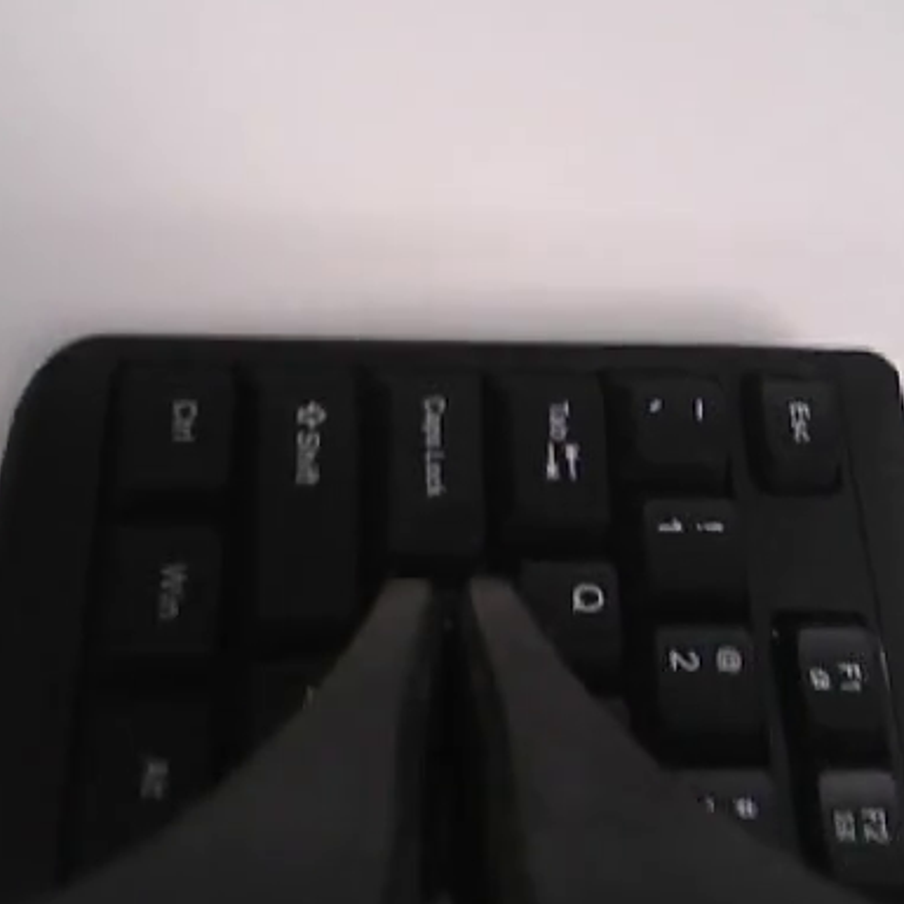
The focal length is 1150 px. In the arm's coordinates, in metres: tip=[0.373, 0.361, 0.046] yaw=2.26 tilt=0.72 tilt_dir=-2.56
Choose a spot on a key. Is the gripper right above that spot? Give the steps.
Key: at (437, 491)
Spot straight below the gripper: (399, 756)
Offset right in the image ≈ 0.003 m
Offset up in the image ≈ 0.037 m
Image right, in the arm's axes = (cos(yaw), sin(yaw)) = (cos(2.26), sin(2.26)) = (-0.636, 0.772)
Image up, in the arm's axes = (-sin(yaw), cos(yaw)) = (-0.772, -0.636)
Move = offset right × image right + offset up × image up = 0.003 × (-0.636, 0.772) + 0.037 × (-0.772, -0.636) = (-0.030, -0.021) m
Target = tip + move = (0.373, 0.361) + (-0.030, -0.021) = (0.343, 0.340) m
Length of the move = √((-0.030)² + (-0.021)²) = 0.037 m
Lined up (within 0.02 m)? 0.037 ≥ 0.02, so no
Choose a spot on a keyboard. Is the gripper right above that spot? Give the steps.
Keyboard: at (703, 517)
Spot straight below the gripper: (399, 756)
Offset right in the image ≈ 0.042 m
Offset up in the image ≈ 0.034 m
Image right, in the arm's axes = (cos(yaw), sin(yaw)) = (cos(2.26), sin(2.26)) = (-0.636, 0.772)
Image up, in the arm's axes = (-sin(yaw), cos(yaw)) = (-0.772, -0.636)
Move = offset right × image right + offset up × image up = 0.042 × (-0.636, 0.772) + 0.034 × (-0.772, -0.636) = (-0.053, 0.011) m
Target = tip + move = (0.373, 0.361) + (-0.053, 0.011) = (0.320, 0.372) m
Length of the move = √((-0.053)² + 0.011²) = 0.054 m
Lined up (within 0.02 m)? 0.054 ≥ 0.02, so no
